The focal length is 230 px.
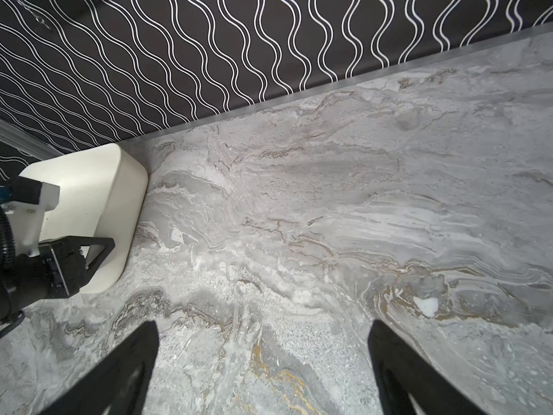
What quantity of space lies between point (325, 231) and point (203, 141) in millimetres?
294

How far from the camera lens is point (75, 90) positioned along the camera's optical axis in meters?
0.464

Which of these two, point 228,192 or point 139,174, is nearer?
point 228,192

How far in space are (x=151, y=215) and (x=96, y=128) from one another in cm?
32.6

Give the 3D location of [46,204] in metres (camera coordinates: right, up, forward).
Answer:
(-0.321, 0.003, 0.304)

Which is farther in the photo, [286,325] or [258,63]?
[258,63]

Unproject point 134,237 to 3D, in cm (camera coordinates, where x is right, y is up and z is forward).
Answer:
(-26.7, -5.2, 42.1)

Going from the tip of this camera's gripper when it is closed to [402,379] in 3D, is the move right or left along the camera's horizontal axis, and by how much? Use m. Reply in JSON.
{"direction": "right", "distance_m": 0.047}

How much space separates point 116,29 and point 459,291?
57.6 centimetres

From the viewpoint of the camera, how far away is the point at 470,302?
0.791ft

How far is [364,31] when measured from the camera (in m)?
0.349

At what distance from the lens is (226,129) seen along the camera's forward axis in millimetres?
442

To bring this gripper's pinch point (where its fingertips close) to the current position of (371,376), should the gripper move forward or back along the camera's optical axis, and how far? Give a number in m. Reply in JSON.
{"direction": "forward", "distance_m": 0.149}

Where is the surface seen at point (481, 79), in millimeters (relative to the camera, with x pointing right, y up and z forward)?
(266, 156, 315)

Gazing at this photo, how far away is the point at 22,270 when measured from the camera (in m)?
0.258

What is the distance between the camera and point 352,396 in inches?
9.59

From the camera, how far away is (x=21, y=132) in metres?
0.581

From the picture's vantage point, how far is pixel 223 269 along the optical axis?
1.109 ft

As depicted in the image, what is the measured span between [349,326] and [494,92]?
1.062 ft

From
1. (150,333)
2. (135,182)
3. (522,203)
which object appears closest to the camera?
(150,333)

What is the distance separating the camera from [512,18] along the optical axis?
32.8cm

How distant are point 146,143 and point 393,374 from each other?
0.584 m

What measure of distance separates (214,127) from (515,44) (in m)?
0.460

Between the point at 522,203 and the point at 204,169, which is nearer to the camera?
the point at 522,203

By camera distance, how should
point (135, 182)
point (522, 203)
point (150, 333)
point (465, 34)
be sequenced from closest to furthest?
1. point (150, 333)
2. point (522, 203)
3. point (465, 34)
4. point (135, 182)

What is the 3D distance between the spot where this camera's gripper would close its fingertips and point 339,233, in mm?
227

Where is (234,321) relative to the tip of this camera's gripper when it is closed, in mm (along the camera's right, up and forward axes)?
(-49, -92, 211)
